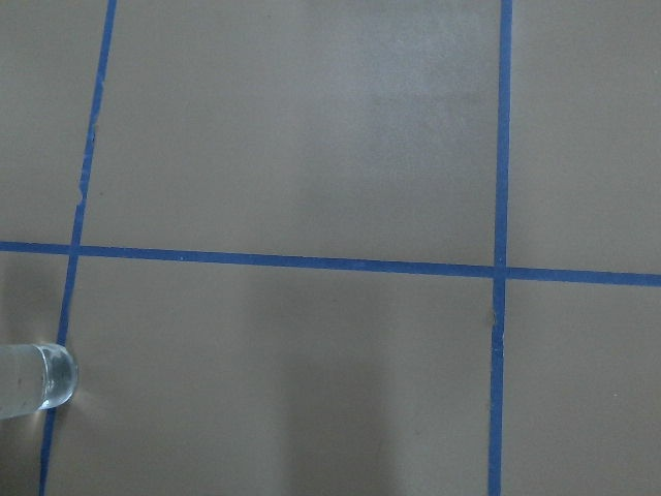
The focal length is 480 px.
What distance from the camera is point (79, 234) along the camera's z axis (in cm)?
47.2

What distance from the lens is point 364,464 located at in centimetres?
40.4

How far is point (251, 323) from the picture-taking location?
0.43 m

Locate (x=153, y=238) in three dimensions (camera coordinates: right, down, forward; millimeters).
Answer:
(-172, -8, 460)

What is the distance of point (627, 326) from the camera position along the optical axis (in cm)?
39.1

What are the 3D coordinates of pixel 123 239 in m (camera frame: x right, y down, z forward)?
(-0.202, -0.007, 0.464)

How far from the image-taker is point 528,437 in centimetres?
39.0

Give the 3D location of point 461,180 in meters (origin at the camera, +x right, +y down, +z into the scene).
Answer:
(0.115, -0.059, 0.427)

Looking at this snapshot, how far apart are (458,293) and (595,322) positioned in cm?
11.3

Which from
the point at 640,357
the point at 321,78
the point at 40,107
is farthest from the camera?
the point at 40,107

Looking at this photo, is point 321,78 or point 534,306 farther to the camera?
point 321,78

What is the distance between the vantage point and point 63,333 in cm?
45.9

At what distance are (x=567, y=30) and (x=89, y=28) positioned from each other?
0.48 m

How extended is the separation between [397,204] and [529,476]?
0.822 ft

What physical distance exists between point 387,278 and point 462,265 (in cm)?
6.5

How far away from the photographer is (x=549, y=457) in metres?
0.39

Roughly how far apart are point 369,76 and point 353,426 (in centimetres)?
31.8

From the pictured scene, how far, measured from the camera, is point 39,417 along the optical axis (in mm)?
449

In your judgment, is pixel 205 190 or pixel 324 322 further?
pixel 205 190

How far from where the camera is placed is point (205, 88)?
1.558 feet

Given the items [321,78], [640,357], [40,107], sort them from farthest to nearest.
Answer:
[40,107], [321,78], [640,357]

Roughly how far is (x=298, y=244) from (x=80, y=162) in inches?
9.57
